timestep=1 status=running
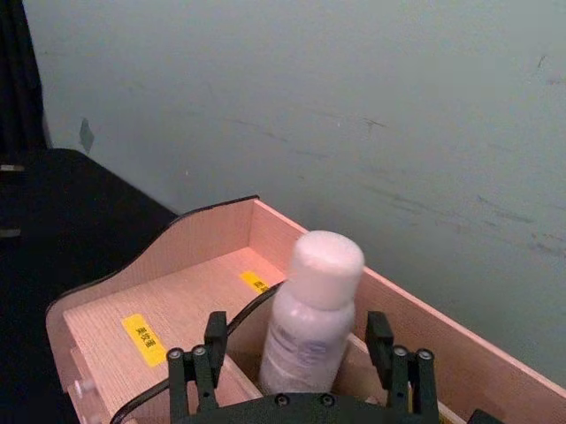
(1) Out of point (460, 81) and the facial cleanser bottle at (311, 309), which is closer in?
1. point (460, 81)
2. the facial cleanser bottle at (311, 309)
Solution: 2
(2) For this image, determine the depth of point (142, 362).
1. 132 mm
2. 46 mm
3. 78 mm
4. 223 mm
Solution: 4
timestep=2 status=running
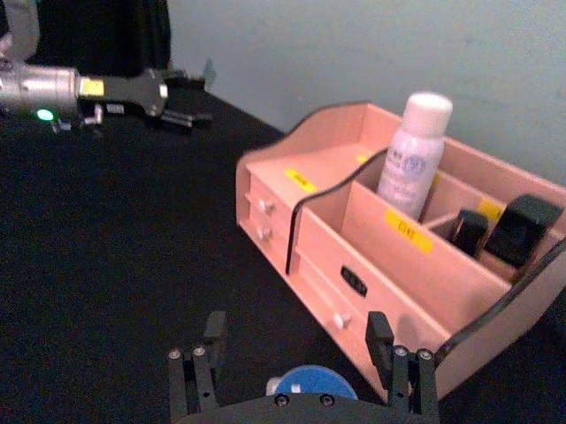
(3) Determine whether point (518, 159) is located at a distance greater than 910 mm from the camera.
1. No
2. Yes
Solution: 1
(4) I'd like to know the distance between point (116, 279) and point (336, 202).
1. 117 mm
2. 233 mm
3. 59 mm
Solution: 2
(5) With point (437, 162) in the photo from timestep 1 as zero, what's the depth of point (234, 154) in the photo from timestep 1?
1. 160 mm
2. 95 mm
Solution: 1
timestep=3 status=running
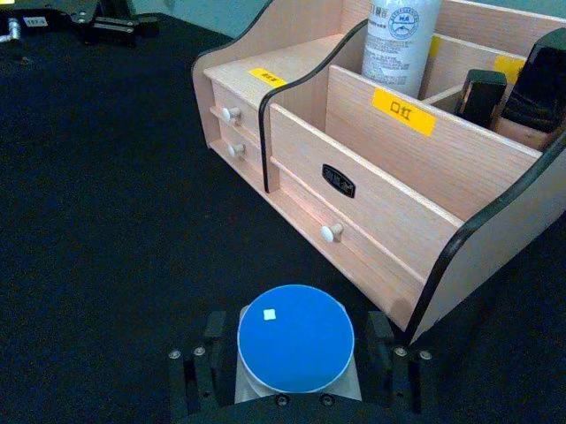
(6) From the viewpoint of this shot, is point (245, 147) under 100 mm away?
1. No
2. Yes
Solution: 1
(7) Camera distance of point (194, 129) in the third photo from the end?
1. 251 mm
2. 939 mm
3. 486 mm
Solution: 3
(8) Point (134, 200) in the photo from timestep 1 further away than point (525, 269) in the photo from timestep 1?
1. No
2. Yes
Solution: 2
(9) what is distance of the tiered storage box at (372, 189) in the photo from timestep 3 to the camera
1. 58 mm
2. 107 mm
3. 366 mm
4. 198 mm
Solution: 4
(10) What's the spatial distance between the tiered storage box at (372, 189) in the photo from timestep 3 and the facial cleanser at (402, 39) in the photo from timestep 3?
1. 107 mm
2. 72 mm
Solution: 1
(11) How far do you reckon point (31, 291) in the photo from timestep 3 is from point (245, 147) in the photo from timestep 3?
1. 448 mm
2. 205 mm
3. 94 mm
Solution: 2
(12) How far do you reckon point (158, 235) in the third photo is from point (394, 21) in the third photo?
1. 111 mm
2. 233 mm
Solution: 2
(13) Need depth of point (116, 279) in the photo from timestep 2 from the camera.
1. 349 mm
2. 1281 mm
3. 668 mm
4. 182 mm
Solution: 1
